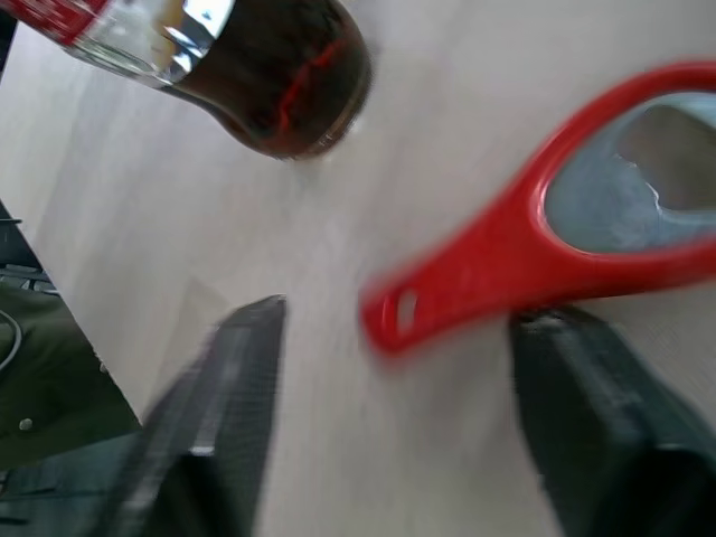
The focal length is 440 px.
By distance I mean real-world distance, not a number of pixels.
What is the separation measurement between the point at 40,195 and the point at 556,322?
0.364m

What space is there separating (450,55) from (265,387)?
4.04 inches

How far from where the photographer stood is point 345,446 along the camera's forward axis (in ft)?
0.396

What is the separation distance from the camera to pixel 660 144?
0.083m

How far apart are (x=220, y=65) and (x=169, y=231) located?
0.329 feet

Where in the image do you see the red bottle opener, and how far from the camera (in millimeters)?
[527,241], 88 millimeters

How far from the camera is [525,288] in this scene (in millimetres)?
86

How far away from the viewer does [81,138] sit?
0.947ft

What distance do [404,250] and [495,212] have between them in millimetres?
30

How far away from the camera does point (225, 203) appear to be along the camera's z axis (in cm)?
17.8

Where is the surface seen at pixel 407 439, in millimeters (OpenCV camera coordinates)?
(13, 42, 109)

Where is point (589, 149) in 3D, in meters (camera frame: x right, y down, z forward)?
(0.048, -0.024, 0.090)

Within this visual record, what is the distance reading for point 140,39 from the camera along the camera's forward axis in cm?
10.9

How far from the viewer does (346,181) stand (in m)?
0.142

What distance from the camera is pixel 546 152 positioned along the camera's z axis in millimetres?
95

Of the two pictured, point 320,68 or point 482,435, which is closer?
point 482,435

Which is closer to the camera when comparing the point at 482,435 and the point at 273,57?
the point at 482,435

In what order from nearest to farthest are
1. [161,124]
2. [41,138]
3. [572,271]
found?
[572,271] < [161,124] < [41,138]
